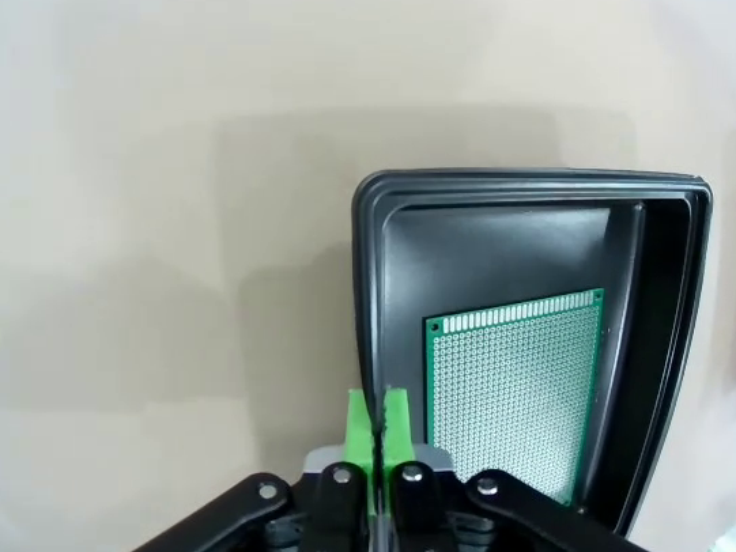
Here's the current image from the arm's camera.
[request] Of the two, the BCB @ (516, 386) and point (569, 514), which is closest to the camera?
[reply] point (569, 514)
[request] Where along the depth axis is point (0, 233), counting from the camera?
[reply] 12.8 centimetres
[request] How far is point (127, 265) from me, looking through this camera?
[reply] 14.5 centimetres
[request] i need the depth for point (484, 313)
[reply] 15.7 centimetres
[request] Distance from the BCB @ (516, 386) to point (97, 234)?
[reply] 15.2 centimetres
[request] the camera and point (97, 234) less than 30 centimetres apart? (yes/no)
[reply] yes
